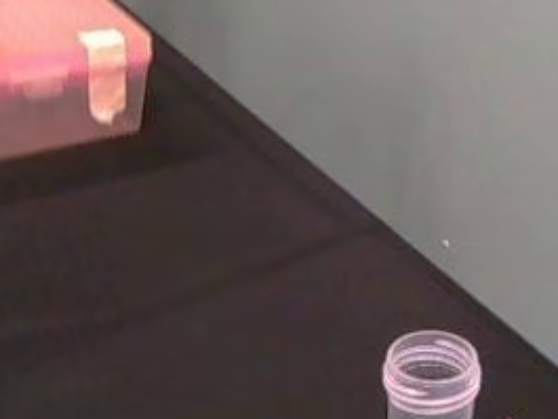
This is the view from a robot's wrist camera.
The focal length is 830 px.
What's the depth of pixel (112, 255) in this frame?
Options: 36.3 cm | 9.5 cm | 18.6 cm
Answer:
36.3 cm
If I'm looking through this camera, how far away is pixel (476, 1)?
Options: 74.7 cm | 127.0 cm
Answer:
74.7 cm
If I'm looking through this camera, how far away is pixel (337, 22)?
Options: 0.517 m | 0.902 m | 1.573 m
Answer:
0.902 m
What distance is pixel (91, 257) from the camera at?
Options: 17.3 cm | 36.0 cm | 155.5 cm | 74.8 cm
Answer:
36.0 cm
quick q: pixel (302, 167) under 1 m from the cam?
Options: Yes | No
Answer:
Yes
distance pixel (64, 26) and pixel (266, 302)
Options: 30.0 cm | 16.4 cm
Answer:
16.4 cm
